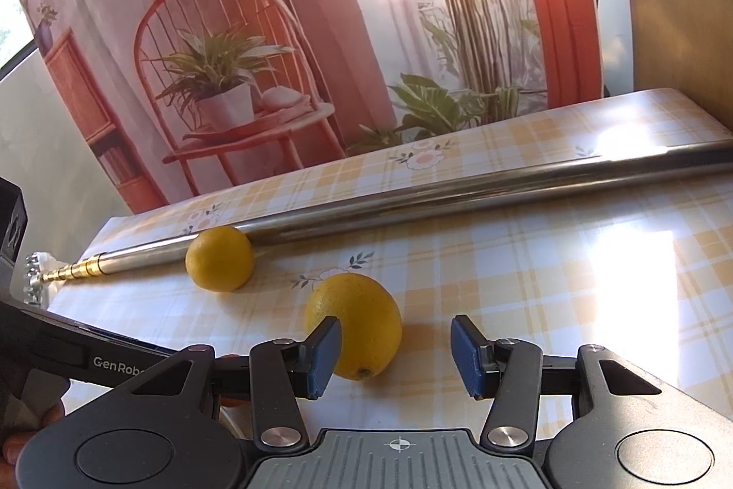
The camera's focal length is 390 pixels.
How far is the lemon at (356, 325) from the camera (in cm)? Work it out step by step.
Physical span ≈ 5.8 cm
Opposite edges: (325, 279), (385, 367)
Span in pixels = √((385 − 325)² + (367 − 279)²) = 107 px
Distance from the camera = focal length × physical span ÷ span in pixels = 390 × 5.8 ÷ 107 = 21.1 cm
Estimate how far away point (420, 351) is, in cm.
22.2
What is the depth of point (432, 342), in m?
0.226
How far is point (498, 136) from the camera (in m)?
0.381
